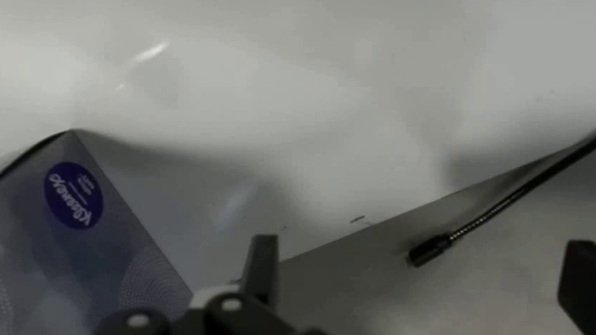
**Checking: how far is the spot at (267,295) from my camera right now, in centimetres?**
~12.6 centimetres

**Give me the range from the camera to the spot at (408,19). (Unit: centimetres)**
~18.1 centimetres

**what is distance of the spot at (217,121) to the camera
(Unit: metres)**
~0.221 metres

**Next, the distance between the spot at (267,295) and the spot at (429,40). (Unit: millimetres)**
~108 millimetres

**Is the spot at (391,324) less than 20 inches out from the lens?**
Yep

